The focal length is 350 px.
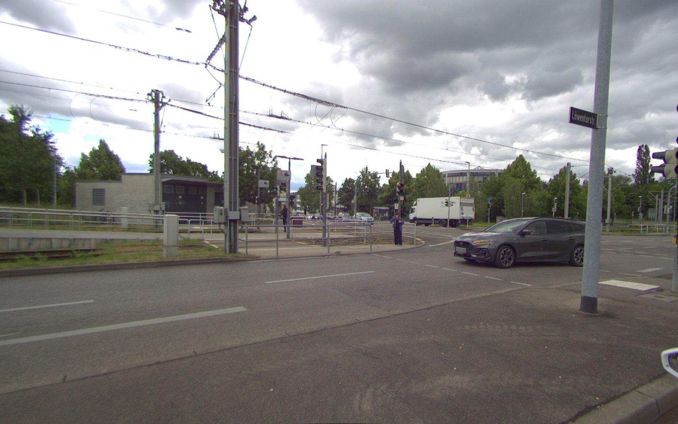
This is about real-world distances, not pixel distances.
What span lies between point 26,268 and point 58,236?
6.84 m

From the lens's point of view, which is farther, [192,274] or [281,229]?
[281,229]

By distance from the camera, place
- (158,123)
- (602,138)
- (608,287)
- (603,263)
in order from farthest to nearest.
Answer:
(158,123) → (603,263) → (608,287) → (602,138)

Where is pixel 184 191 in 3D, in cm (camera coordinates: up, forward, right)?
(185, 2928, -1324)

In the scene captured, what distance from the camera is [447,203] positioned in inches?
1661

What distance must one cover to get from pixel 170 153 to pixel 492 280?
5138cm

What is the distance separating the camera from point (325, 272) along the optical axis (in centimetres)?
828

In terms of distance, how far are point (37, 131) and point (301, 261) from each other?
27057 mm

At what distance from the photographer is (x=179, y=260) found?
31.0ft

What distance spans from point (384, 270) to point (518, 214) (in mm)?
53955

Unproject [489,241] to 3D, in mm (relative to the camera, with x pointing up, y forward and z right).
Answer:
(-779, 10284, 4384)

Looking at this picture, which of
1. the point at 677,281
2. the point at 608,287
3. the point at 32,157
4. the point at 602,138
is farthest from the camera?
the point at 32,157

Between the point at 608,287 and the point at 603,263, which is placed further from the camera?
the point at 603,263

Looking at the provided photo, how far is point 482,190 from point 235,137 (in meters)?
63.4

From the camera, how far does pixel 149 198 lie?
26.9 meters

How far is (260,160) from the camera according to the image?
3170 centimetres

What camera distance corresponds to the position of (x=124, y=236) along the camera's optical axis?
47.2ft

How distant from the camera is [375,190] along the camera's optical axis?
76360mm

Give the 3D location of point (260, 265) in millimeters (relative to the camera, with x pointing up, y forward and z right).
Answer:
(-1287, 9134, -2138)

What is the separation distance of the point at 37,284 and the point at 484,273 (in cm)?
948

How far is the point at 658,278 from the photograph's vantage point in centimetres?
827

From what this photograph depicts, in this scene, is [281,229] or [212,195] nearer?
[281,229]

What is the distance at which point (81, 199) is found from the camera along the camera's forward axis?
28.7 m
